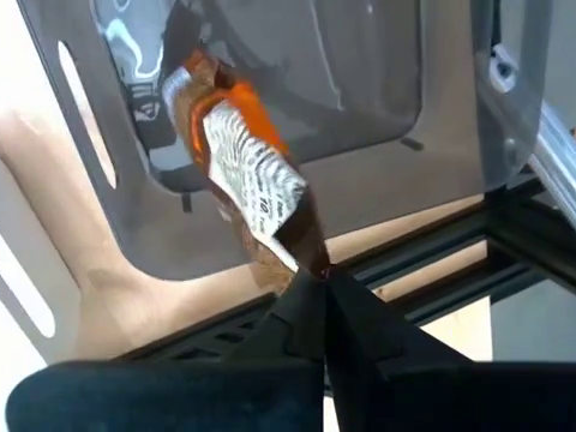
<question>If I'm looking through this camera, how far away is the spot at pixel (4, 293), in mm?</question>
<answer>About 152 mm.</answer>
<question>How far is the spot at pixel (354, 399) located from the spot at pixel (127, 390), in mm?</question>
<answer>51 mm or so.</answer>
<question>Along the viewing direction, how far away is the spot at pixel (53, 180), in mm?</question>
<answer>Close to 208 mm.</answer>
